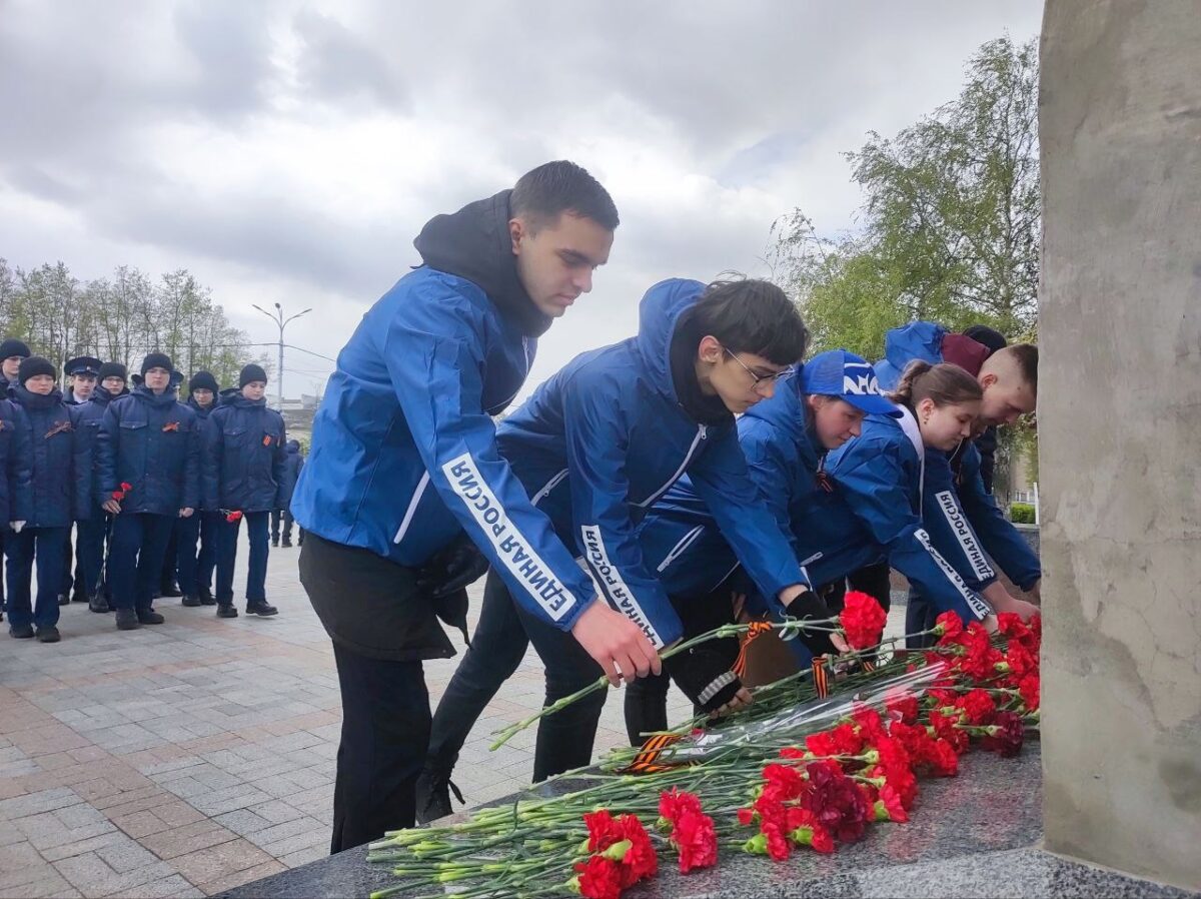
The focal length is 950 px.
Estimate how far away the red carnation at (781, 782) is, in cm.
166.3
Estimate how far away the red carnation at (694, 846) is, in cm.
160.5
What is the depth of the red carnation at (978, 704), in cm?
216.8
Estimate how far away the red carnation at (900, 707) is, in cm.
222.9
